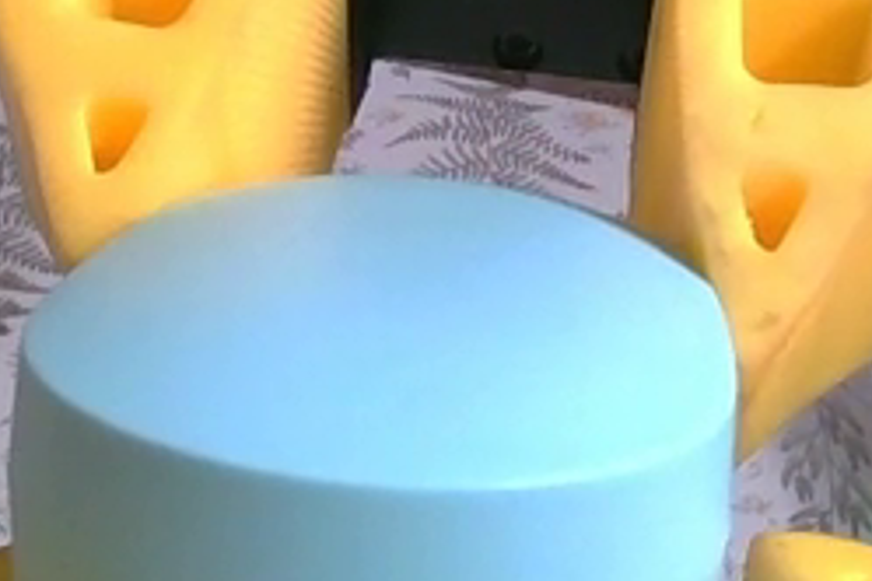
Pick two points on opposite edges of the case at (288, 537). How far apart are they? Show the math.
True span ~ 3.5 cm
Opposite edges: (15, 537), (726, 537)
Span in pixels = 726 - 15 = 711 px
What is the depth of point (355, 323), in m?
0.07
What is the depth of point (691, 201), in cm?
9.6
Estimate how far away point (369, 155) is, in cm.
64.1
